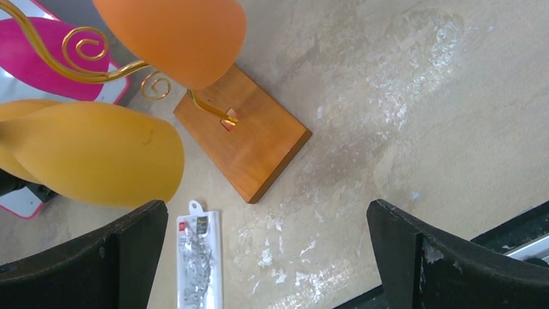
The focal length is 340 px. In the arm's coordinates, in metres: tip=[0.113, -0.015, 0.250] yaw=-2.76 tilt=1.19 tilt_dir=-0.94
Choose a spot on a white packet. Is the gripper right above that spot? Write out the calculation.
White packet: pixel (200, 241)
Going straight down, the gripper lands at: (396, 229)
Gap right in the picture ≈ -0.272 m
Gap up in the picture ≈ -0.008 m
Picture right, in the arm's axes = (cos(yaw), sin(yaw)) = (cos(-2.76), sin(-2.76)) = (-0.928, -0.372)
Picture up, in the arm's axes = (-sin(yaw), cos(yaw)) = (0.372, -0.928)
Move = gap right × picture right + gap up × picture up = -0.272 × (-0.928, -0.372) + (-0.008) × (0.372, -0.928) = (0.249, 0.109) m
New position = tip + move = (0.113, -0.015) + (0.249, 0.109) = (0.362, 0.094) m
Distance to move = √(0.249² + 0.109²) = 0.272 m
Lined up (within 0.02 m)? 0.272 ≥ 0.02, so no
